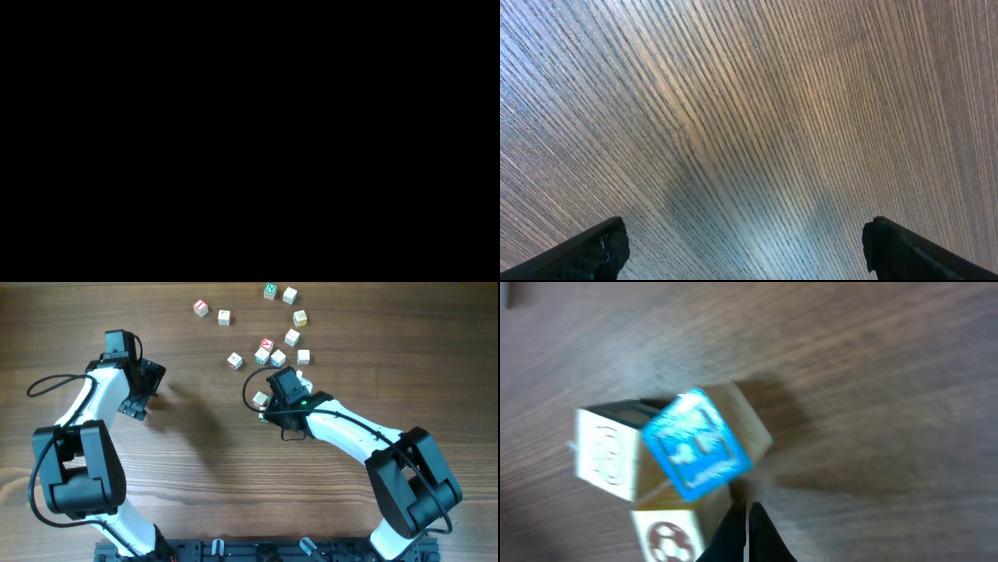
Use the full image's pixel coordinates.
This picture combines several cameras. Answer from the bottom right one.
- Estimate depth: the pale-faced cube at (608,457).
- 9.4 centimeters
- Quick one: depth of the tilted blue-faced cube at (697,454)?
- 8.2 centimeters
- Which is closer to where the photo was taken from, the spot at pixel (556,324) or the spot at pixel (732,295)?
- the spot at pixel (732,295)
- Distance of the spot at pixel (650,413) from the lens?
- 10.7 centimeters
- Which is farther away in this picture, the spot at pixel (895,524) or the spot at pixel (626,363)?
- the spot at pixel (626,363)
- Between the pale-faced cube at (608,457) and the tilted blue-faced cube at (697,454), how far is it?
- 3.8 centimeters
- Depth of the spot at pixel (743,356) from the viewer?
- 10.1 centimeters
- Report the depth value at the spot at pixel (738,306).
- 9.8 centimeters
